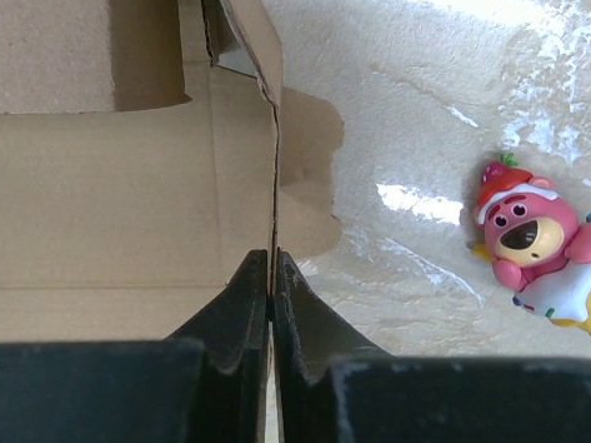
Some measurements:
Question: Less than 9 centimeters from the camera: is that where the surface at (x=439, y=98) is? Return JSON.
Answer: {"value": false}

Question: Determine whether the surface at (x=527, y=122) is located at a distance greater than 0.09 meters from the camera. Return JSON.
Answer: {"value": true}

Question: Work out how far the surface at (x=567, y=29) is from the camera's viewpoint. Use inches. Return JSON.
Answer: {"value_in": 6.5}

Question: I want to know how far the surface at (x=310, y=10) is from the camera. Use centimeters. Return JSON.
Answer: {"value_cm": 16.5}

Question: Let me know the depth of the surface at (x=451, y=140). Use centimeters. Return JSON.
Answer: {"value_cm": 18.1}

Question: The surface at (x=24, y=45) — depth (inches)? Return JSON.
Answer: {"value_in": 3.3}

